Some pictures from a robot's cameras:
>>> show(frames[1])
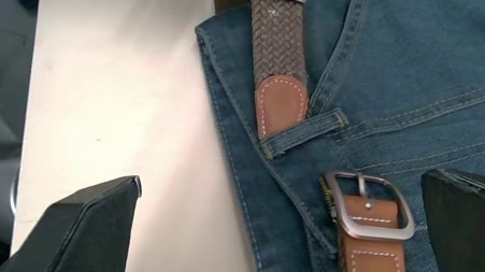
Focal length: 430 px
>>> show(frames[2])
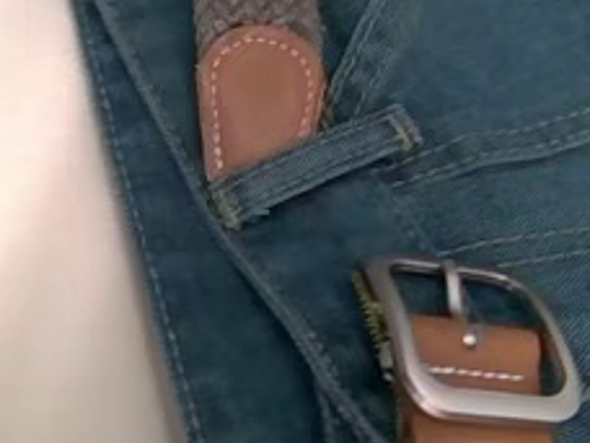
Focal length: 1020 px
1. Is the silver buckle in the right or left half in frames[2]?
right
